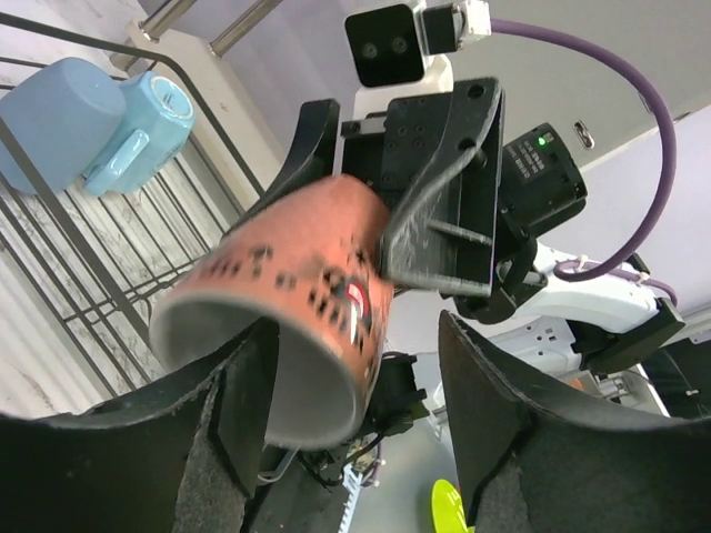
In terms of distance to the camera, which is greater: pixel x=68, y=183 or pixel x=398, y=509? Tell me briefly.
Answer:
Between pixel x=68, y=183 and pixel x=398, y=509, the more distant from the lens is pixel x=398, y=509.
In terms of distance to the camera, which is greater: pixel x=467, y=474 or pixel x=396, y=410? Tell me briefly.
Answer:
Between pixel x=467, y=474 and pixel x=396, y=410, the more distant from the lens is pixel x=396, y=410.
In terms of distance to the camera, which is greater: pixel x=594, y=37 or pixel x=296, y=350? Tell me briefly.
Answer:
Between pixel x=594, y=37 and pixel x=296, y=350, the more distant from the lens is pixel x=594, y=37.
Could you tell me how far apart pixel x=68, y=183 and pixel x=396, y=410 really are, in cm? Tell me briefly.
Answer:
Going straight from pixel x=68, y=183 to pixel x=396, y=410 covers 42.1 cm.
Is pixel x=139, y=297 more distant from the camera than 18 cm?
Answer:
Yes
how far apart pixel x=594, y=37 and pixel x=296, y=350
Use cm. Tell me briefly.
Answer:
Between pixel x=594, y=37 and pixel x=296, y=350, the distance is 58.1 cm.
